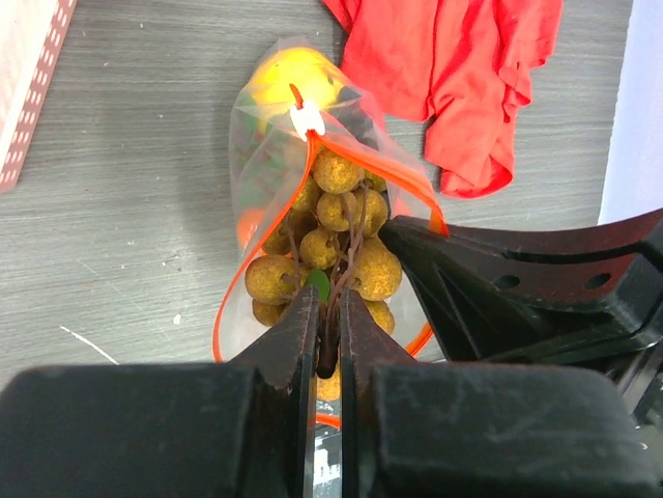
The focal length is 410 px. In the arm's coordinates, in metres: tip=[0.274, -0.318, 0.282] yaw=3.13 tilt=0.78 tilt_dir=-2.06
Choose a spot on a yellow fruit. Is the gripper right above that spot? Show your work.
Yellow fruit: pixel (267, 287)
Spot straight below the gripper: (278, 262)
Error right in the image ≈ -0.006 m
Error up in the image ≈ -0.011 m
Image right, in the arm's axes = (cos(yaw), sin(yaw)) = (cos(3.13), sin(3.13)) = (-1.000, 0.012)
Image up, in the arm's axes = (-sin(yaw), cos(yaw)) = (-0.012, -1.000)
Move = error right × image right + error up × image up = -0.006 × (-1.000, 0.012) + (-0.011) × (-0.012, -1.000) = (0.006, 0.011) m
Target = tip + move = (0.274, -0.318) + (0.006, 0.011) = (0.280, -0.307) m
Distance to move = √(0.006² + 0.011²) = 0.013 m
Lined up (within 0.02 m)? 0.013 < 0.02, so yes
